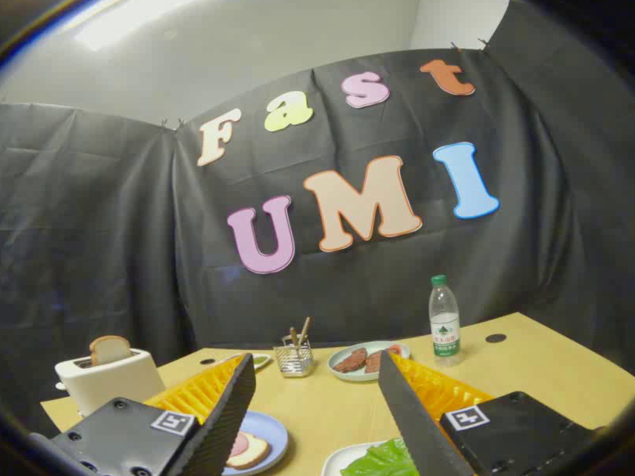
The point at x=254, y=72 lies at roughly 114.6 centimeters from the camera.
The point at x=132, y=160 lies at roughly 103.8 centimeters from the camera.
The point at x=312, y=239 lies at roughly 97.0 centimeters from the camera.
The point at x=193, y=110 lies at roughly 133.3 centimeters from the camera.
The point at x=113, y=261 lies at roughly 83.9 centimeters from the camera.
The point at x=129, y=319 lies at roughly 81.0 centimeters from the camera.
